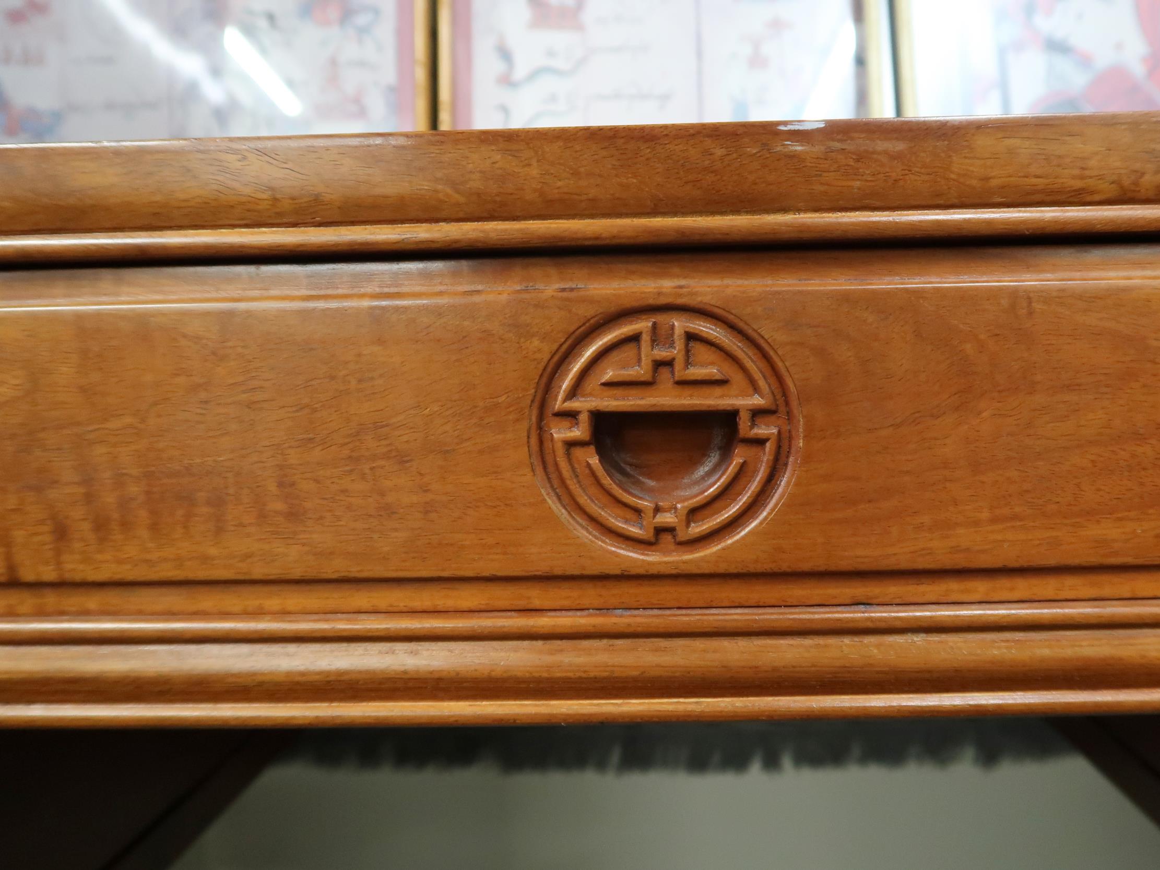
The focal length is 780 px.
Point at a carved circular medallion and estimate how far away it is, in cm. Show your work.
Position in the image: (666, 431)
Edge pixels: (530, 449), (796, 413)
Span in pixels = sqrt((796 - 530)^2 + (449 - 413)^2) = 268 px
Actual span: about 7.7 cm
Depth = focal length * actual span / span in pixels = 780 * 7.7 / 268 = 22.4 cm
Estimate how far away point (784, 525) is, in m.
0.220
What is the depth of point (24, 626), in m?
0.225
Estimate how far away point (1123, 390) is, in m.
0.215
